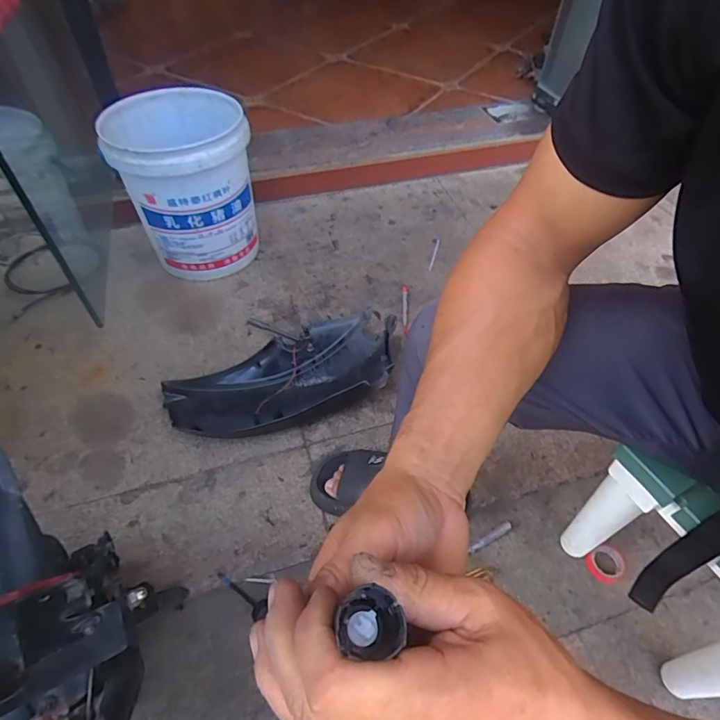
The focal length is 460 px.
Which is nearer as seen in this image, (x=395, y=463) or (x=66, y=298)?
(x=395, y=463)

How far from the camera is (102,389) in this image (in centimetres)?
88.2

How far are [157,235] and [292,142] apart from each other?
51.7 cm

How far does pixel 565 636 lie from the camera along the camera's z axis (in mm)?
652

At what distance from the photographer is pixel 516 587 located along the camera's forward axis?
69.2cm

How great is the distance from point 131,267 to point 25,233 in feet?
0.979

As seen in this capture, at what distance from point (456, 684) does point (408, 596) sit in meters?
0.034

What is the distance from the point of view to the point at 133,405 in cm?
87.4

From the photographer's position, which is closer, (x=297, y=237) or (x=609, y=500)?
(x=609, y=500)

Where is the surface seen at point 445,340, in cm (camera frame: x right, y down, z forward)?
(6.0, -1.3, 32.1)

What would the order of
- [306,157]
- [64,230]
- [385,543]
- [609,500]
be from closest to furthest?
[385,543], [609,500], [64,230], [306,157]

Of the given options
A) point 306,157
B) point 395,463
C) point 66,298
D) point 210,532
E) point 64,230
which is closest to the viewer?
point 395,463

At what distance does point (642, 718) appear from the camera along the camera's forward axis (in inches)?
7.16

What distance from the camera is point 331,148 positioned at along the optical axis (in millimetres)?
1289

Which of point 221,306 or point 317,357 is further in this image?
point 221,306

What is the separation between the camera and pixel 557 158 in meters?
0.287

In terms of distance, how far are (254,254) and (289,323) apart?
0.762 ft

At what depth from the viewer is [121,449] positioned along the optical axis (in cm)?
82.1

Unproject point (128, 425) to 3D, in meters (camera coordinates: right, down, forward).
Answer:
(-0.425, 0.121, 0.845)

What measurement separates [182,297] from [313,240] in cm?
36.1

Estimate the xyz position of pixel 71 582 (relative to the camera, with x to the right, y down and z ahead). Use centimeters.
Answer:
(-19.9, 15.4, 31.7)

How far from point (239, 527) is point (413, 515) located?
579 mm

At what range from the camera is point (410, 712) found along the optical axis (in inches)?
6.04
